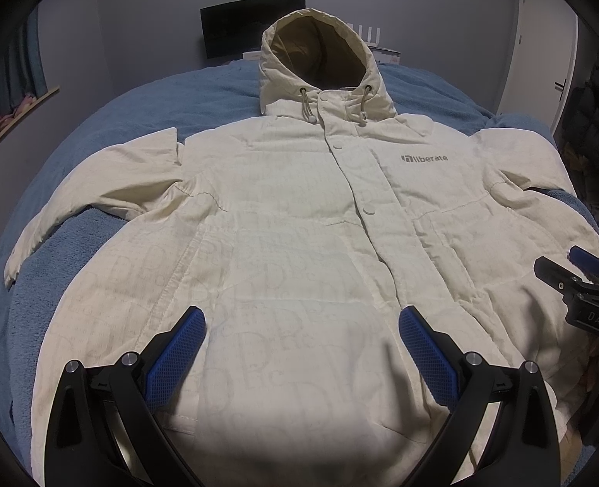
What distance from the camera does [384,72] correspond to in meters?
0.656

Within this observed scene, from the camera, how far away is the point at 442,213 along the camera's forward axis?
196 mm

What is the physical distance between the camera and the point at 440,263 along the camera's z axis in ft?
0.563

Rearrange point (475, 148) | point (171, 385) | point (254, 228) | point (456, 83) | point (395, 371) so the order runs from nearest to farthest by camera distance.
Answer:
point (171, 385) → point (395, 371) → point (254, 228) → point (475, 148) → point (456, 83)

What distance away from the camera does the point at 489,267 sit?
0.554 feet

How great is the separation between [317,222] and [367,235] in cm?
4.2

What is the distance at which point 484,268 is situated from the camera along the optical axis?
0.554 ft

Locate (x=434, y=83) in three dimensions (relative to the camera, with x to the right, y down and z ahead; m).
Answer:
(0.476, -0.568, 0.598)

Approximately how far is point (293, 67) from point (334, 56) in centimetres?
8.1

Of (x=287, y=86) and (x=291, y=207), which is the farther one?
(x=287, y=86)

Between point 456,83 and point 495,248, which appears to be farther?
point 456,83

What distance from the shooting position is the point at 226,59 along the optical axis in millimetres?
1331

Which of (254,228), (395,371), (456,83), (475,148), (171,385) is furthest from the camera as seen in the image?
(456,83)

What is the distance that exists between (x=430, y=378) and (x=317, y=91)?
1.127 ft

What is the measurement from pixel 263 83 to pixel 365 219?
0.266 m

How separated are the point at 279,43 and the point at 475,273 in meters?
0.414

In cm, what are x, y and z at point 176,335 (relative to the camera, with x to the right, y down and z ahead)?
(-4.9, 3.7, 8.2)

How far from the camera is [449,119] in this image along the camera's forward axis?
42.1 centimetres

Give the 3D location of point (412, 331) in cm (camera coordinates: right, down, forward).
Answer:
(5.0, 4.0, 9.3)

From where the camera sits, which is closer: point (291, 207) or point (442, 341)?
point (442, 341)

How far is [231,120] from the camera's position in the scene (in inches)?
12.17

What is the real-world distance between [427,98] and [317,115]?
425 millimetres

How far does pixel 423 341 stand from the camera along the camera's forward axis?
0.081 meters
